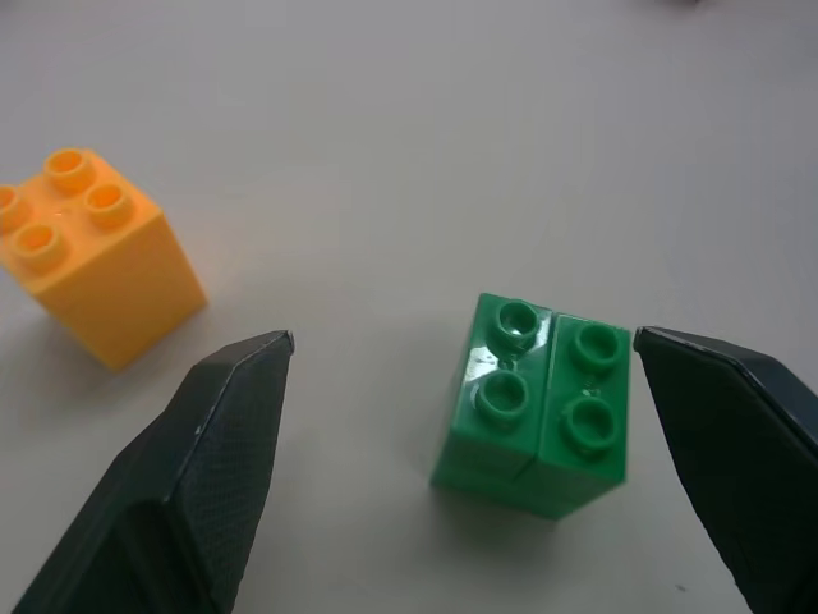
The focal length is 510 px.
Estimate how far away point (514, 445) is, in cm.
8.3
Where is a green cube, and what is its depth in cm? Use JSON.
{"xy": [538, 402], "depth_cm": 8.8}
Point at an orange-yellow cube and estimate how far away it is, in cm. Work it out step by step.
Location: (91, 269)
Edges: (43, 304), (149, 199)
Size in the image = sqrt((149 - 43)^2 + (304 - 199)^2) = 149 px
True size: about 2.9 cm
Depth = focal length * true size / size in the image = 510 * 2.9 / 149 = 9.9 cm
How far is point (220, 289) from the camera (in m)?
0.133
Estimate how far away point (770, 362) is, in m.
0.071
